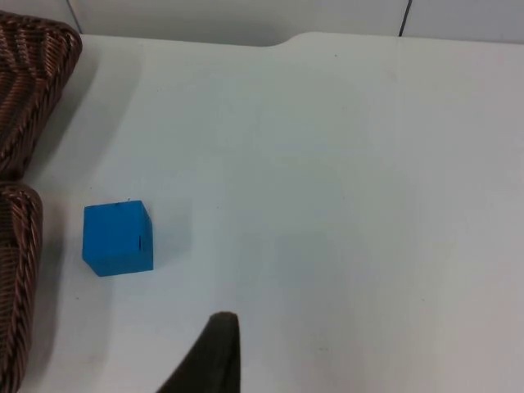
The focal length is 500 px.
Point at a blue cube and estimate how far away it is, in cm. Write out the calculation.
Pixel: (119, 237)
Edges: (112, 203), (120, 273)
Apparent size = sqrt((120 - 112)^2 + (273 - 203)^2) = 70 px
True size: about 6.5 cm
Depth = focal length * true size / apparent size = 500 * 6.5 / 70 = 46.4 cm
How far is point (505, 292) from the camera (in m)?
0.45
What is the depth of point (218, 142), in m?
0.54
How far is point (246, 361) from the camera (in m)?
0.43
